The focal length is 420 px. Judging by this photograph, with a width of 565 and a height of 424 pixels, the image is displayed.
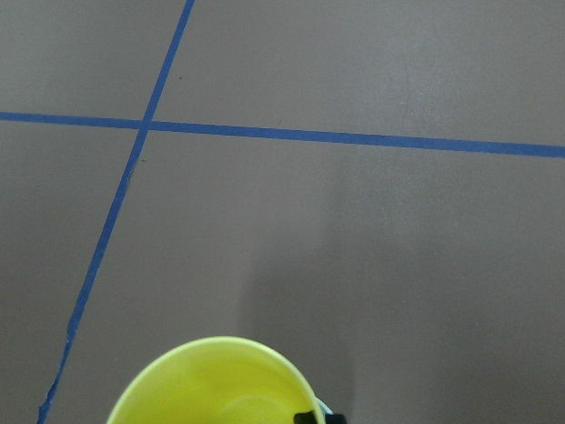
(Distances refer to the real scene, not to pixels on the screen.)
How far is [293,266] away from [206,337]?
0.086 metres

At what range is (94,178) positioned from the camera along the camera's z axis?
0.397 metres

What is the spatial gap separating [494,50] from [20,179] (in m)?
0.460

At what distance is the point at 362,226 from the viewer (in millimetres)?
333

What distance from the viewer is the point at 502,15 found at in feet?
1.243

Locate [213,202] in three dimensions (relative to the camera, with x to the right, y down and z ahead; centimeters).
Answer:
(-6.0, -0.8, 36.5)

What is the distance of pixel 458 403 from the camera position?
0.277 m

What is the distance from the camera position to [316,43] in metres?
0.407

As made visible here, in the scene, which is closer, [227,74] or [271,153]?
[271,153]

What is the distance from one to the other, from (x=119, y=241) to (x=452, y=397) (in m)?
0.288

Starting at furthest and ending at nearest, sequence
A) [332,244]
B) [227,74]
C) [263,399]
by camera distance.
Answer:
[227,74]
[332,244]
[263,399]

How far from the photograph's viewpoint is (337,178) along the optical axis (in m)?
0.351

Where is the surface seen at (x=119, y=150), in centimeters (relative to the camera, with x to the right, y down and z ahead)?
(-15.6, -5.9, 40.4)

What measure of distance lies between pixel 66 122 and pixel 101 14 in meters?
0.146

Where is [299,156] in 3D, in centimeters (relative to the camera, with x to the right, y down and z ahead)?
(1.5, -4.9, 36.5)

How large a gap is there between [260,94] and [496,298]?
0.264 metres

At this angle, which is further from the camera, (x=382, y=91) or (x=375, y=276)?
(x=382, y=91)

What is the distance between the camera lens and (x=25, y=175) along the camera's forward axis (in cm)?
41.4

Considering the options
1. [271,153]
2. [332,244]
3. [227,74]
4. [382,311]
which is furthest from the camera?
[227,74]

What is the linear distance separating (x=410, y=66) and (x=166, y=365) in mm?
323

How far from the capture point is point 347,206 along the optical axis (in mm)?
341

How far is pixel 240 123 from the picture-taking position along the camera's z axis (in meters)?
0.389
